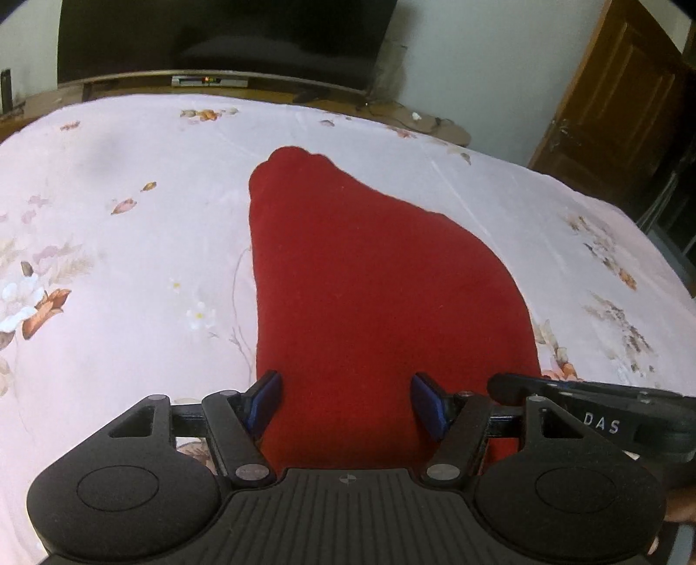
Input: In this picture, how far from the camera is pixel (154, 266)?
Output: The camera is 21.9 centimeters from pixel (154, 266).
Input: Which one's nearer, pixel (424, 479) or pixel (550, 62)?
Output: Looks like pixel (424, 479).
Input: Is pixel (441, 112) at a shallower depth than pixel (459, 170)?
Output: no
